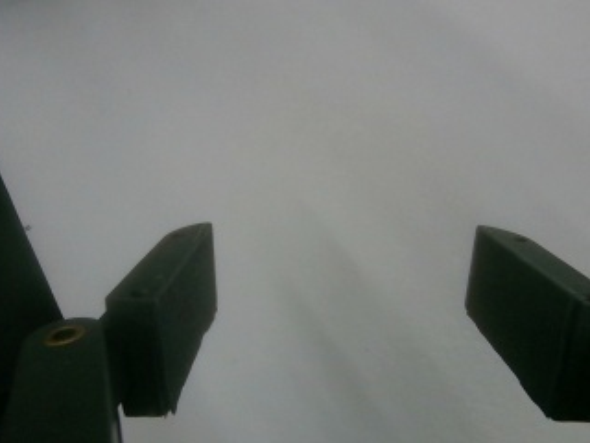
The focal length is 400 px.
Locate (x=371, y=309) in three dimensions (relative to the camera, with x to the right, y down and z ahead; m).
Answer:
(0.035, 0.040, 0.182)

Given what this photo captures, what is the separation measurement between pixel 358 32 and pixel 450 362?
0.685 ft

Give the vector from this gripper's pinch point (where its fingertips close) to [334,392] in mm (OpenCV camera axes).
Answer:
(5, 65, 55)

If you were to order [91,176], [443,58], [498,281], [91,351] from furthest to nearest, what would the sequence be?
1. [443,58]
2. [91,176]
3. [498,281]
4. [91,351]

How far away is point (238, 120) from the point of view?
0.233 metres

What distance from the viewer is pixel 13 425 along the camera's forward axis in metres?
0.051

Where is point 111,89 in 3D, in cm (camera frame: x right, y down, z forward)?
(-11.2, -8.1, 24.7)

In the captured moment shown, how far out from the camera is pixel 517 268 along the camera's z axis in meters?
0.080

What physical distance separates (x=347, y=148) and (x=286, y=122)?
0.039 m

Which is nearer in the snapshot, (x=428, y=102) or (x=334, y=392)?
(x=334, y=392)

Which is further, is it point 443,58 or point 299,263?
point 443,58

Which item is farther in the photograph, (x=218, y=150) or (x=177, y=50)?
(x=177, y=50)

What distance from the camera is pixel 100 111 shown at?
23.9 cm

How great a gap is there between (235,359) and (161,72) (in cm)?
18.0

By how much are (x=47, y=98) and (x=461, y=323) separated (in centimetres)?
26.4

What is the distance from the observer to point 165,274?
7.8cm

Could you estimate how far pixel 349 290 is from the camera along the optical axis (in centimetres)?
18.6

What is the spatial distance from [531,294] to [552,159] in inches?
6.86

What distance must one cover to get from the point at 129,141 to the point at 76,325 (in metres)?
0.179

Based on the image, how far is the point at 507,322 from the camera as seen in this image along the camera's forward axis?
0.082 meters

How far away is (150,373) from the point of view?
0.235ft

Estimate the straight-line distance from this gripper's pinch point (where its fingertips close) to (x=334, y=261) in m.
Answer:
0.082

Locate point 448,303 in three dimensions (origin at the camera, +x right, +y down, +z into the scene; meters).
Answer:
(0.071, 0.038, 0.181)

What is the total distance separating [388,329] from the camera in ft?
0.581

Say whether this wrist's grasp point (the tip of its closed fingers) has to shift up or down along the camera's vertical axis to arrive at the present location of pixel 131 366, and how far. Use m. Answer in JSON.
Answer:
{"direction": "down", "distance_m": 0.019}

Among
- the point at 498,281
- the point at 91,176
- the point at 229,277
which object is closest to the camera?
the point at 498,281

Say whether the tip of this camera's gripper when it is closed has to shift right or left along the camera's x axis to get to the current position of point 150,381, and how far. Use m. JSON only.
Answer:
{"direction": "left", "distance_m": 0.038}
